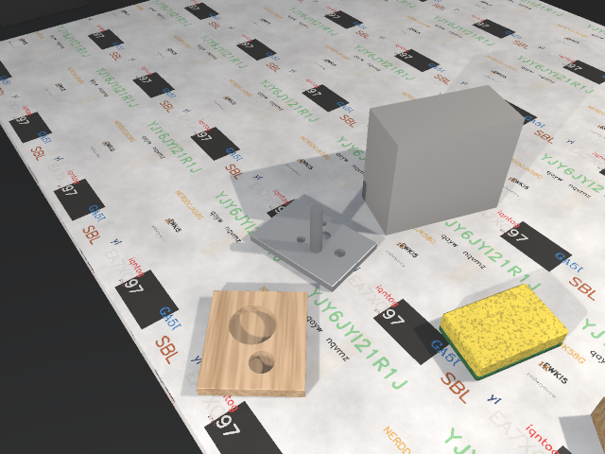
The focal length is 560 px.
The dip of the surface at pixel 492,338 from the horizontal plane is 0 degrees.
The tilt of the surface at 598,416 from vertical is 0 degrees.
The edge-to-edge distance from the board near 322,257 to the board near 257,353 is 2 cm.
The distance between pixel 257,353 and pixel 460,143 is 29 cm.
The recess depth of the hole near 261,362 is 1 cm.
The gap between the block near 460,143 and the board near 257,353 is 13 cm.
